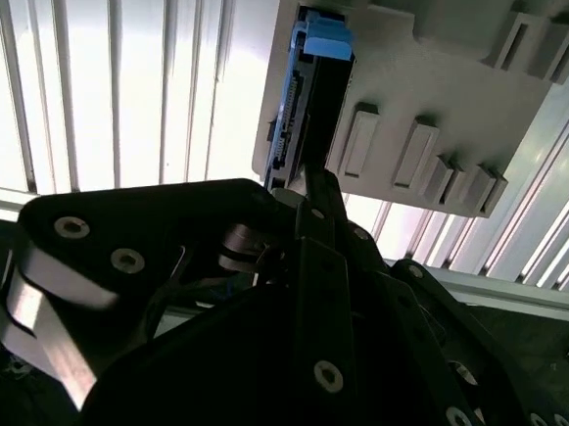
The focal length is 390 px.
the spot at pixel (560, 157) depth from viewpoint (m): 0.32
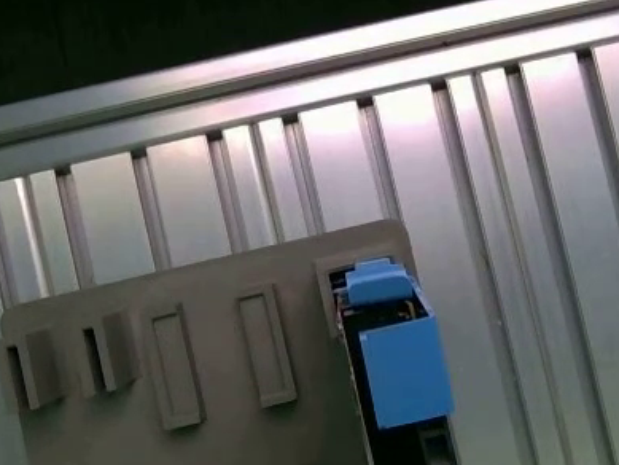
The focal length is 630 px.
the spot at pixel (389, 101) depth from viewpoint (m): 0.33
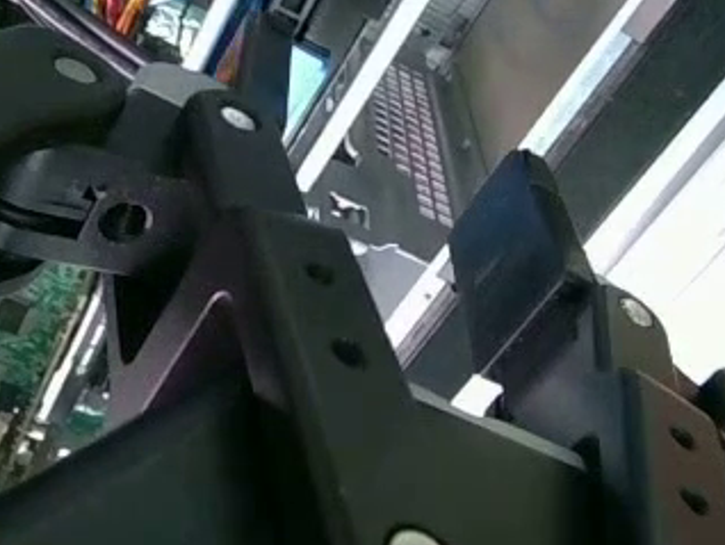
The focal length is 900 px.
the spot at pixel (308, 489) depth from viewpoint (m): 0.07
